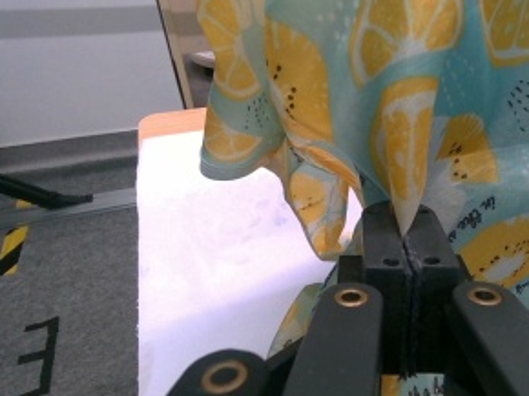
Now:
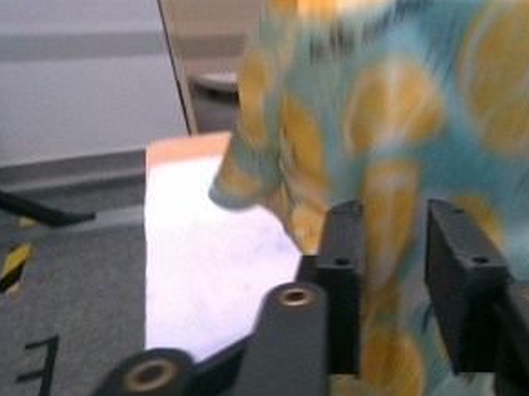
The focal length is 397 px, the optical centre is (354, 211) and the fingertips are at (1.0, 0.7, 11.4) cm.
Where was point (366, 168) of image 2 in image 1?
[381, 96]
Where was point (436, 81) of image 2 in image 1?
out of view
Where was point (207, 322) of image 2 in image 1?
[202, 296]
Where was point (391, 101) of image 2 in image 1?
[405, 11]
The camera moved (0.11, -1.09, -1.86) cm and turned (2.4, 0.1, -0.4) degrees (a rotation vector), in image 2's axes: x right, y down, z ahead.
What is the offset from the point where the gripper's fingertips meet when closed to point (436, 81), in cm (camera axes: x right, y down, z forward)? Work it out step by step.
Same point in image 1: out of view, so can't triangulate
Depth by eye ≈ 12.6 cm
Right of the camera = (x − centre x) × depth ÷ focal length = (436 − 354) × 12.6 ÷ 397 = 2.6 cm
Down from the camera = (y − centre y) × depth ÷ focal length = (81 − 211) × 12.6 ÷ 397 = -4.1 cm
From the fingertips = (right, down, depth) − fingertips = (2.6, -4.1, 12.6) − (1.0, 0.7, 11.4) = (1.6, -4.8, 1.2) cm
If I closed now, would that point be between the fingertips? no
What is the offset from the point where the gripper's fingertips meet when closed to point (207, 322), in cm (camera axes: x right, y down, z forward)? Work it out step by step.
Same point in image 1: (202, 296)
Lens distortion: small
With the camera's turn undone = (202, 296) rotated by (-2.4, -0.1, 0.4) degrees = (199, 313)
Parallax in y = 313 − 322 = -9 px, too small to triangulate
Depth by eye ≈ 31.1 cm
Right of the camera = (x − centre x) × depth ÷ focal length = (207 − 354) × 31.1 ÷ 397 = -11.5 cm
Down from the camera = (y − centre y) × depth ÷ focal length = (322 − 211) × 31.1 ÷ 397 = 8.7 cm
From the fingertips = (right, down, depth) − fingertips = (-11.5, 8.7, 31.1) − (1.0, 0.7, 11.4) = (-12.5, 8.0, 19.7) cm
If I closed now, would that point be between the fingertips? no
